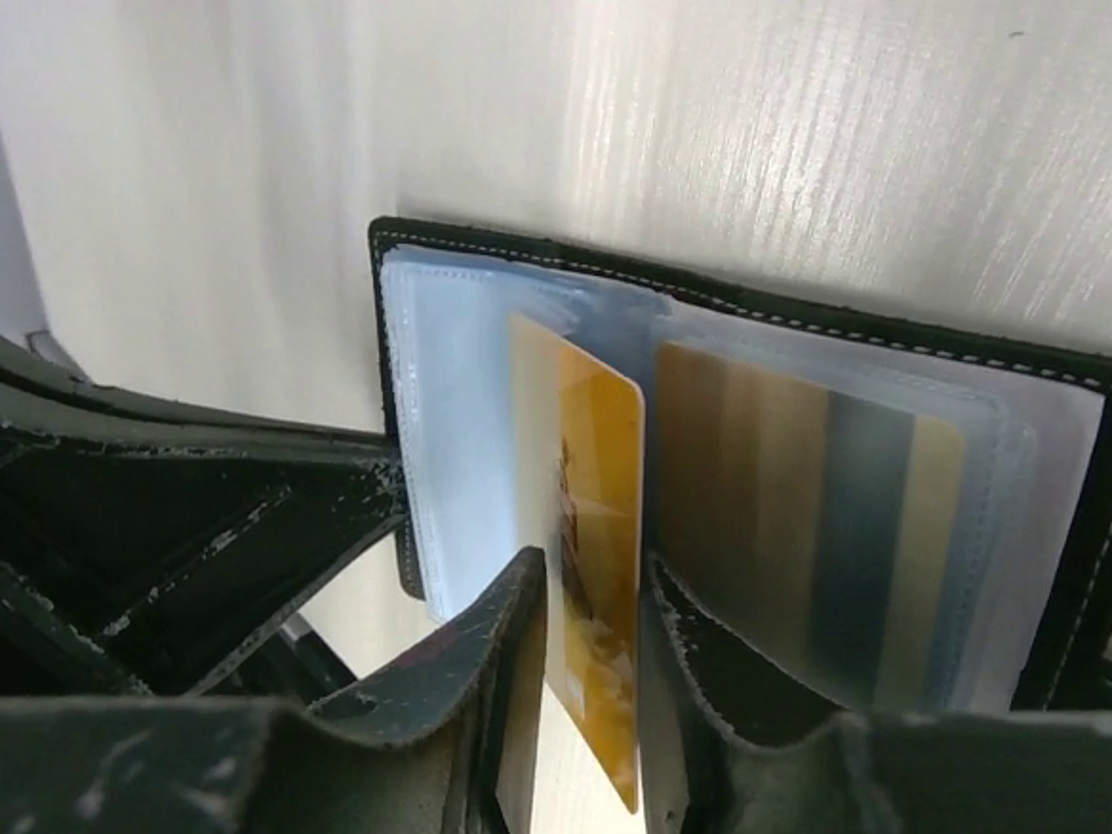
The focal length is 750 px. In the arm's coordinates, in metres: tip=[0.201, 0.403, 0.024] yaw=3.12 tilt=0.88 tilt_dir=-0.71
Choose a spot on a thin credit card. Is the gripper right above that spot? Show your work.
Thin credit card: pixel (577, 414)
Spot straight below the gripper: (590, 560)
Gap right in the picture ≈ 0.007 m
Gap up in the picture ≈ 0.034 m
Picture right, in the arm's axes = (cos(yaw), sin(yaw)) = (cos(3.12), sin(3.12)) = (-1.000, 0.022)
Picture up, in the arm's axes = (-sin(yaw), cos(yaw)) = (-0.022, -1.000)
Move = gap right × picture right + gap up × picture up = 0.007 × (-1.000, 0.022) + 0.034 × (-0.022, -1.000) = (-0.008, -0.034) m
New position = tip + move = (0.201, 0.403) + (-0.008, -0.034) = (0.193, 0.369) m
Distance to move = √((-0.008)² + (-0.034)²) = 0.035 m
Lined up (within 0.02 m)? 0.035 ≥ 0.02, so no
